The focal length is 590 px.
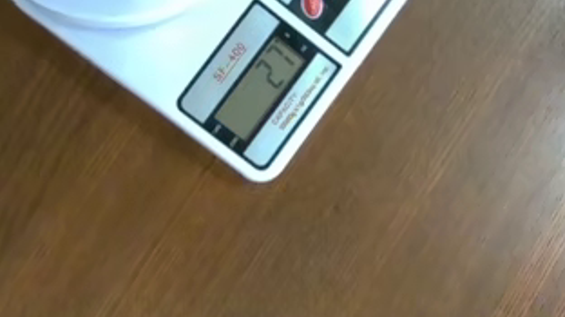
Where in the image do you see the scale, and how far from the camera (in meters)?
(209, 11), 0.289 meters

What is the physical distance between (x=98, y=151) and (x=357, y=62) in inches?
5.56

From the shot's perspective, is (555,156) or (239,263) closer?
(239,263)

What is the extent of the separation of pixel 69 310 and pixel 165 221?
0.066m

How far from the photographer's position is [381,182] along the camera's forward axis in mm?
315

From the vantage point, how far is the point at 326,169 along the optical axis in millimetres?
312

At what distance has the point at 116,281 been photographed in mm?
296

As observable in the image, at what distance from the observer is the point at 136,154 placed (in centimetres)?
30.3

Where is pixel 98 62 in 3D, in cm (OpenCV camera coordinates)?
(-9.0, -4.7, 28.1)

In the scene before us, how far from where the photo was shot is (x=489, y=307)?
31.4 centimetres

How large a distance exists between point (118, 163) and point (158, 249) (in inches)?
1.92

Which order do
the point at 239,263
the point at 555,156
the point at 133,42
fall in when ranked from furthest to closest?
1. the point at 555,156
2. the point at 239,263
3. the point at 133,42

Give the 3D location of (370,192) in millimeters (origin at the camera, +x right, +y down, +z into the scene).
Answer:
(45, 18, 313)

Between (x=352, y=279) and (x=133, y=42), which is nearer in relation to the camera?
(x=133, y=42)

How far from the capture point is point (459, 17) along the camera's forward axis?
32.7cm

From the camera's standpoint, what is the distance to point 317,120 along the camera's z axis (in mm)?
313

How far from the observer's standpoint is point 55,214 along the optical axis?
0.296 m

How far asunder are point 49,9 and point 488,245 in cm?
25.0
